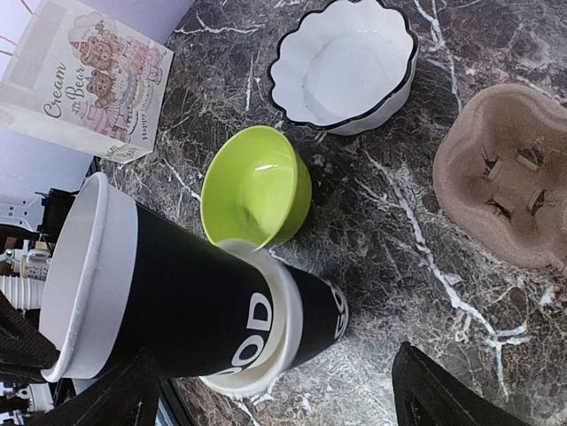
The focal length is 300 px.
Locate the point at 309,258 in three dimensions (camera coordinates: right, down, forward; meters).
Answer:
(0.030, 0.040, 0.265)

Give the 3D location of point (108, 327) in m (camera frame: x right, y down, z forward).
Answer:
(-0.051, 0.035, 0.079)

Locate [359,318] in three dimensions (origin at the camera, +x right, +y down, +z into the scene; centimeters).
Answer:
(6.7, 8.4, 22.8)

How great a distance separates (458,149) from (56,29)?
51.1 centimetres

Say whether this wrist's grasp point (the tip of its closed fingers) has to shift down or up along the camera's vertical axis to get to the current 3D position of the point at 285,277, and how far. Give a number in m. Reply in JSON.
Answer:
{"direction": "up", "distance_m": 0.020}

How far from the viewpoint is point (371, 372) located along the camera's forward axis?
0.21 meters

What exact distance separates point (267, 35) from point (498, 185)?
32.2cm

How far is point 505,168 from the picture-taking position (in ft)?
0.57

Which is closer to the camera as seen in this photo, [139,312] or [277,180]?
[139,312]

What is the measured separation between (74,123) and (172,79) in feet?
0.64

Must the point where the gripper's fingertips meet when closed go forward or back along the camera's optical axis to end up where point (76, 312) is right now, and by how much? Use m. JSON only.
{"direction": "back", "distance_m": 0.022}

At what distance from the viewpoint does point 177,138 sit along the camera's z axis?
16.81 inches

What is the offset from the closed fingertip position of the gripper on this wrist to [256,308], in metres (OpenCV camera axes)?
(-0.009, -0.010, 0.038)

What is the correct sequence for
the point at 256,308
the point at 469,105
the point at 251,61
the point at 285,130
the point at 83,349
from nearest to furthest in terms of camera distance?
the point at 83,349
the point at 256,308
the point at 469,105
the point at 285,130
the point at 251,61

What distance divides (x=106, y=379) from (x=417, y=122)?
0.26 meters

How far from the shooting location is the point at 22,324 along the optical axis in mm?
97

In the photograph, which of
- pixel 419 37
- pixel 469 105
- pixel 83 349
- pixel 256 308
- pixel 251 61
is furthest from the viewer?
pixel 251 61

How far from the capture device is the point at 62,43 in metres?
0.32

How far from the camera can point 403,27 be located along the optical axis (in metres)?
0.20

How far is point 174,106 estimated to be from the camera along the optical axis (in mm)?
453

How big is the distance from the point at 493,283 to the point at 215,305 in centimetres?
18.5

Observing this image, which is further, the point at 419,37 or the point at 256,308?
the point at 419,37

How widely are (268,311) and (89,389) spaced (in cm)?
8.9

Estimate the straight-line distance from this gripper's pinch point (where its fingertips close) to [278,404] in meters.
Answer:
0.21

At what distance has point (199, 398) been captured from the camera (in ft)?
1.05

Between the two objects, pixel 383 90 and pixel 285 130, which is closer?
pixel 383 90

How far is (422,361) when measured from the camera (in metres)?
0.08
